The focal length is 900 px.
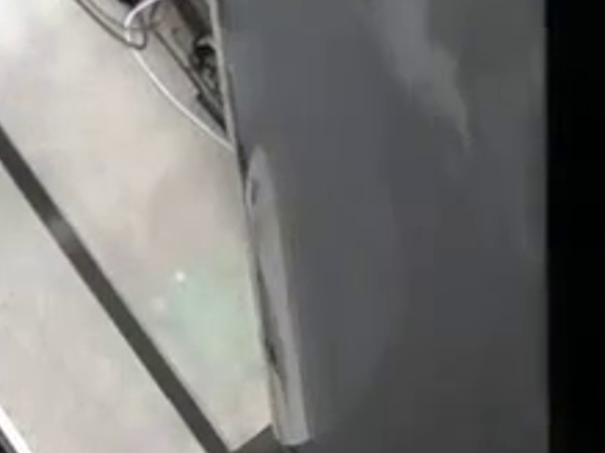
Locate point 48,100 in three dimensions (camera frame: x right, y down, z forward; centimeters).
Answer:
(-60.1, -30.0, 239.9)

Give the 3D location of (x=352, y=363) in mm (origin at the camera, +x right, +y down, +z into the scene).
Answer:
(4, 10, 68)

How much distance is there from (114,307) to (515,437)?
213.8cm

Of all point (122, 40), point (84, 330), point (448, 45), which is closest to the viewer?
point (448, 45)

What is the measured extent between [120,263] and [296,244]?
2.218 meters

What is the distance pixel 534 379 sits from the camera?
0.060m

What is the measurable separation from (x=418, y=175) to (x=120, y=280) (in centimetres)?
219.6

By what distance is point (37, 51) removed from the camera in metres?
2.482

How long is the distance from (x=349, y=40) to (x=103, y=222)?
7.442 ft

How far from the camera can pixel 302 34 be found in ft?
0.208

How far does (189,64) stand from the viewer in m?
2.979

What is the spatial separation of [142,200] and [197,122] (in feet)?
1.676

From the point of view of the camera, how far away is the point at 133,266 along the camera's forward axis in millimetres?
2275

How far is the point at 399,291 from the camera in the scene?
0.064m

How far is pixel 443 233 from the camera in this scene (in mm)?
60

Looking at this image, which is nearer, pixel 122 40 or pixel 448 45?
pixel 448 45

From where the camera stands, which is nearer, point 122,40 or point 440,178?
point 440,178

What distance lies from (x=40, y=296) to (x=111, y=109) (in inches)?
29.74

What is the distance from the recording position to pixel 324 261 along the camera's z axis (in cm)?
6.8

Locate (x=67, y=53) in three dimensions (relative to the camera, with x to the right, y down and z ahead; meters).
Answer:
(-0.595, -0.447, 2.582)

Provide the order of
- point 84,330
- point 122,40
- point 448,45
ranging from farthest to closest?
point 122,40, point 84,330, point 448,45

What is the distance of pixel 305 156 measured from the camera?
0.067 metres
